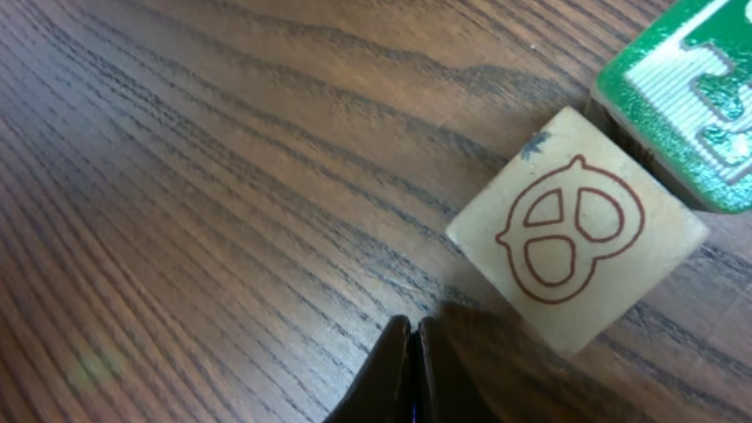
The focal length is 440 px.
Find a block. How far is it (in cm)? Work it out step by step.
Pixel: (572, 232)
Edge pixels: (507, 299), (639, 167)
Size in the image = √((639 - 507)² + (299 - 167)²) = 187 px
True size ≈ 2.9 cm
Distance = focal length × true size / size in the image = 440 × 2.9 / 187 = 6.8 cm
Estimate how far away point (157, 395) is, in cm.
13.4
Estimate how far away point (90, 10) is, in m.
0.151
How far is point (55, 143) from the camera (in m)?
0.153
